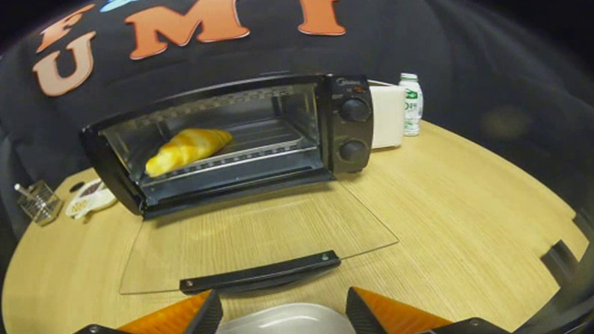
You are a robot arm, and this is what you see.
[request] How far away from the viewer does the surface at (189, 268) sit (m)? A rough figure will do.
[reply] 0.26 m
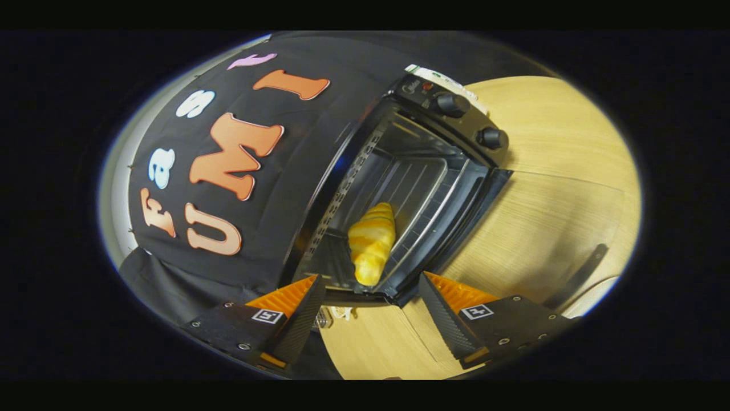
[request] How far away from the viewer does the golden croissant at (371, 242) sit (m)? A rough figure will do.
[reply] 0.24 m
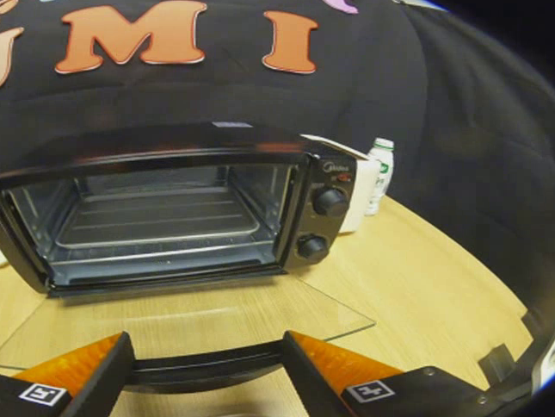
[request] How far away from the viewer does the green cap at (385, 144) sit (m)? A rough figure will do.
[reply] 0.54 m
